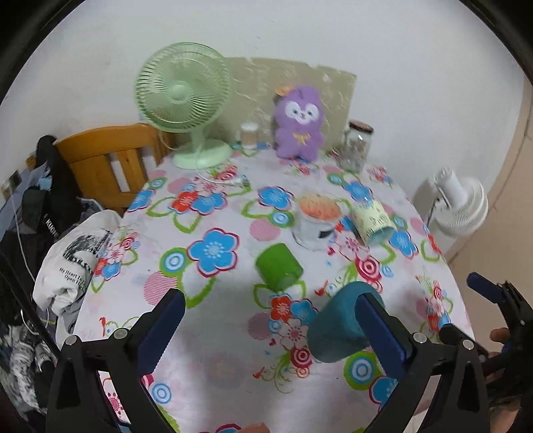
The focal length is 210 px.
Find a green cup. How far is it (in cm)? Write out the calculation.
Location: (278, 266)
Endpoints: (262, 277), (295, 257)
Apparent span = √((295 − 262)² + (277 − 257)²) = 39 px
Actual span ≈ 5.2 cm
Distance from the camera = focal length × actual span ÷ apparent span = 210 × 5.2 ÷ 39 = 28.0 cm
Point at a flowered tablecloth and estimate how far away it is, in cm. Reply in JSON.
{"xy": [219, 316], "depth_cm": 24.9}
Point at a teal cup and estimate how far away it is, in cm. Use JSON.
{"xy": [336, 323], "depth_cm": 15.7}
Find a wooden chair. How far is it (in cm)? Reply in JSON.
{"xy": [110, 160], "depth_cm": 59.0}
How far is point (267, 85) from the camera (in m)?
0.486
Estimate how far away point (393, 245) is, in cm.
35.7
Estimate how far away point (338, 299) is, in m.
0.166
